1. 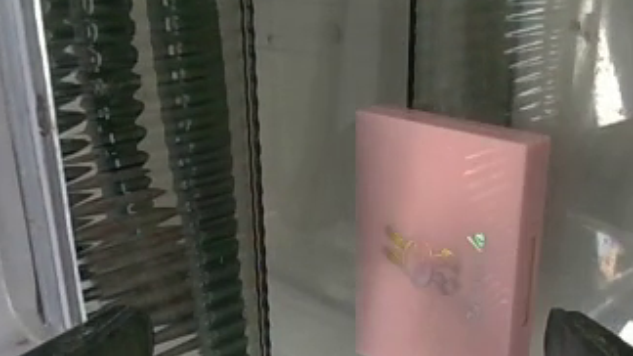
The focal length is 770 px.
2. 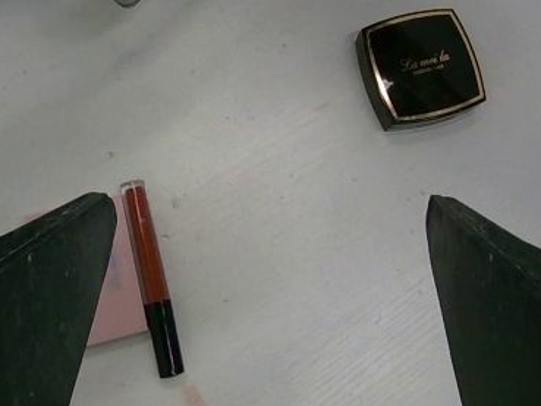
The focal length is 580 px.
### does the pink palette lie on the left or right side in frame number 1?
right

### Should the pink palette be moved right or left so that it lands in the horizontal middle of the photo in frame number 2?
right

